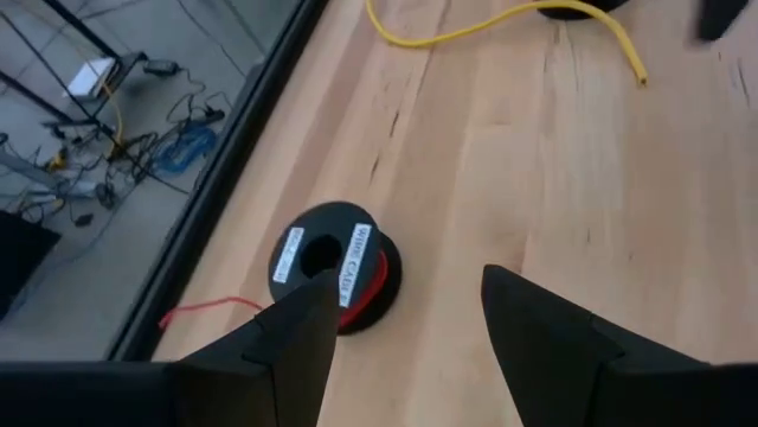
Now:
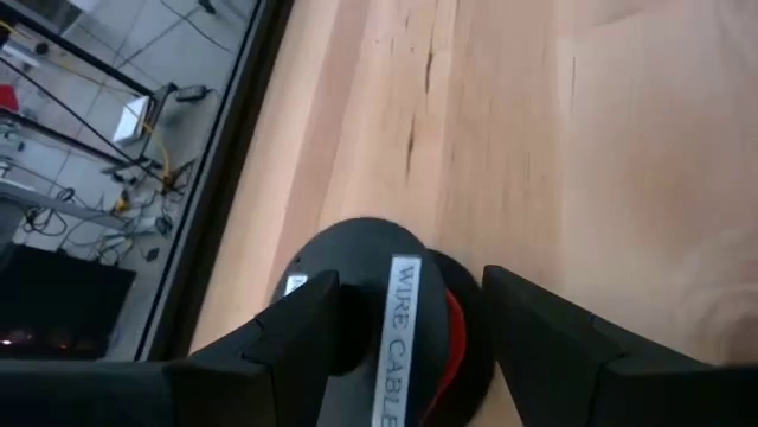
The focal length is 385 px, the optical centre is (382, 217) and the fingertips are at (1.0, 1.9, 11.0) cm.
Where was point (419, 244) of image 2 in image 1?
[372, 218]
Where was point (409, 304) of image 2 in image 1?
[360, 246]
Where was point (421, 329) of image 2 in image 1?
[365, 258]
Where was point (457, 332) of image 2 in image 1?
[382, 267]
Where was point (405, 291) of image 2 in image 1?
[360, 239]
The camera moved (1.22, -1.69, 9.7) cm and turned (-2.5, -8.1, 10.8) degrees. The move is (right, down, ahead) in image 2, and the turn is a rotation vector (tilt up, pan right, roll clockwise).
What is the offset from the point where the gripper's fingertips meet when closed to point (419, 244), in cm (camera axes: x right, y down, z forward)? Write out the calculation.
Match in image 1: (372, 218)
Lens distortion: small
With the camera's turn undone = (372, 218) rotated by (2.5, 8.1, -10.8) degrees = (425, 198)
Shift in y = 198 − 244 = -46 px
Pixels from centre = 198 − 217 = -19 px
Depth = (focal length × move down − pixels from centre × move ahead) ÷ shift = (385 × (-1.69) − (-19) × 9.7) ÷ (-46) = (-650.65 − (-184.3)) ÷ (-46) = -466.35 ÷ (-46) = 10.1 cm
Right of the camera = (x − centre x) × depth ÷ focal length = (419 − 382) × 10.1 ÷ 385 = 1.0 cm
Down from the camera = (y − centre y) × depth ÷ focal length = (244 − 217) × 10.1 ÷ 385 = 0.7 cm
Offset = (right, down, depth) − fingertips = (1.0, 0.7, 10.1) − (1.0, 1.9, 11.0) = (0.0, -1.2, -0.9) cm
Between the fingers? maybe
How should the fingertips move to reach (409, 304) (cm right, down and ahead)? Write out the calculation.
Match in image 1: (360, 246)
Lens distortion: small
With the camera's turn undone = (360, 246) rotated by (2.5, 8.1, -10.8) degrees = (418, 228)
Shift in y = 228 − 304 = -76 px
Pixels from centre = 228 − 217 = 11 px
Depth = (focal length × move down − pixels from centre × move ahead) ÷ shift = (385 × (-1.69) − 11 × 9.7) ÷ (-76) = (-650.65 − 106.7) ÷ (-76) = -757.35 ÷ (-76) = 10.0 cm
Right of the camera = (x − centre x) × depth ÷ focal length = (409 − 382) × 10.0 ÷ 385 = 0.7 cm
Down from the camera = (y − centre y) × depth ÷ focal length = (304 − 217) × 10.0 ÷ 385 = 2.3 cm
Offset = (right, down, depth) − fingertips = (0.7, 2.3, 10.0) − (1.0, 1.9, 11.0) = (-0.3, 0.4, -1.0) cm
Between the fingers? yes
